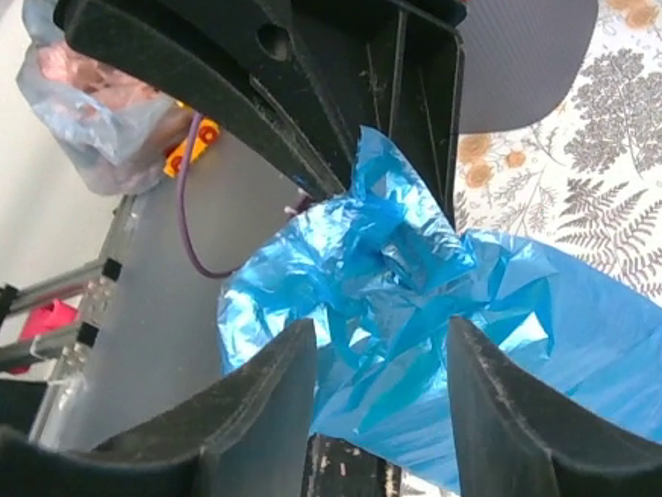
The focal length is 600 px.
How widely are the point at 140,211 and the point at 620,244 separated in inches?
30.22

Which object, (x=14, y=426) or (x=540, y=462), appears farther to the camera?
(x=14, y=426)

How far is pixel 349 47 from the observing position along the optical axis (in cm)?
17.2

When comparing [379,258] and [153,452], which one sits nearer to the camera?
[153,452]

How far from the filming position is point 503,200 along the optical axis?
543 mm

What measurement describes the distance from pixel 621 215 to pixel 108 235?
2.695 feet

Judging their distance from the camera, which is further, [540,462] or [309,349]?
[309,349]

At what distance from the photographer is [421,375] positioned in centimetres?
17.0

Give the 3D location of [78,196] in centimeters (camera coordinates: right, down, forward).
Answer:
(-100.9, -21.0, 248.4)

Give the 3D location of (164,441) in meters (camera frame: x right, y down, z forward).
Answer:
(-0.021, 0.024, 0.076)

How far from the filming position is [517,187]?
540 millimetres

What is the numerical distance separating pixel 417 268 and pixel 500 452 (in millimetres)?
75

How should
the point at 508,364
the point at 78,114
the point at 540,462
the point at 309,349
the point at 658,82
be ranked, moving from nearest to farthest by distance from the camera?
the point at 540,462 → the point at 508,364 → the point at 309,349 → the point at 658,82 → the point at 78,114

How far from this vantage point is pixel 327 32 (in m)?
0.169

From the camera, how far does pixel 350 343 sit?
16.6 cm

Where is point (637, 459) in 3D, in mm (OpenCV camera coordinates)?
(35, 24, 65)

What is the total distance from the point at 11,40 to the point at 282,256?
8.489 feet

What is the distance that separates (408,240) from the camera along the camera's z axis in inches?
6.03

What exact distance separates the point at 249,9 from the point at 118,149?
0.768 m

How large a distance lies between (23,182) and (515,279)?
8.298 feet

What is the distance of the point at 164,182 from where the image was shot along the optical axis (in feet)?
3.262

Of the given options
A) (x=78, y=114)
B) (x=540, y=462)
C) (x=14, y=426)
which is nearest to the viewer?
(x=540, y=462)

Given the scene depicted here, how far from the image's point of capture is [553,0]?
0.507 m
